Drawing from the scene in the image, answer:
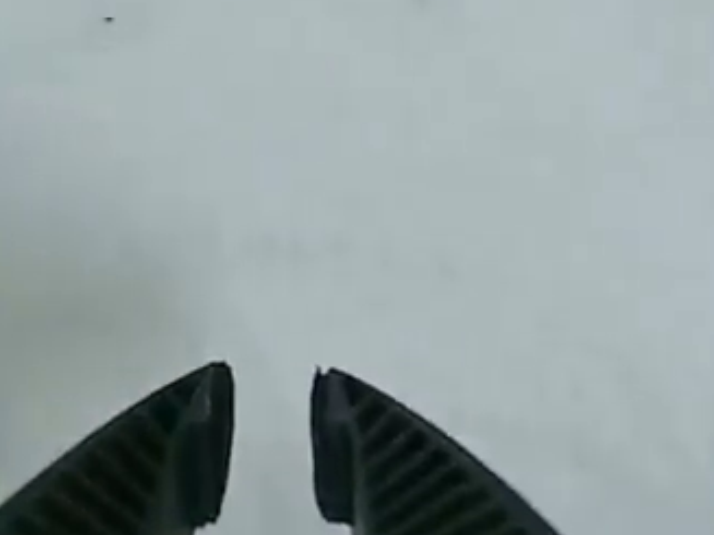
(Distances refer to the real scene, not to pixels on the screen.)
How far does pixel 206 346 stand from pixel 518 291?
54 millimetres

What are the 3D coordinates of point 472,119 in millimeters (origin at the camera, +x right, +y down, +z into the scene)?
(19, -24, 160)

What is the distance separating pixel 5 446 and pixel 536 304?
96 millimetres

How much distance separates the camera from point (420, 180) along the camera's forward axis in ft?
0.533

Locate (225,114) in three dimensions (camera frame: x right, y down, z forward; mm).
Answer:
(-21, -24, 154)

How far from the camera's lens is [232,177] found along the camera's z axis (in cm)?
15.8

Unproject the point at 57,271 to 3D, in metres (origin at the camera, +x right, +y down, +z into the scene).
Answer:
(-0.050, 0.001, 0.162)

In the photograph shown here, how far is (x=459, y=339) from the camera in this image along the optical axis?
17.1 centimetres

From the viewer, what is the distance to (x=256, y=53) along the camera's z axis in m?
0.154

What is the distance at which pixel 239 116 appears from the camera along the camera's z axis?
0.507 ft

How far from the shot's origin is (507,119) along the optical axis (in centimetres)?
16.0

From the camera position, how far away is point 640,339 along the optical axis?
17.4 centimetres

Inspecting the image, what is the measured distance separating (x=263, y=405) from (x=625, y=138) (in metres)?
0.076

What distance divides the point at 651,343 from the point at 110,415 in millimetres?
96

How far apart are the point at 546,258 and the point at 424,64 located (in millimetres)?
39

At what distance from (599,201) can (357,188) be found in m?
0.040

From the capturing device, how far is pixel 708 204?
167 mm

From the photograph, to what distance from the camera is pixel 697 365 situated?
0.579 feet
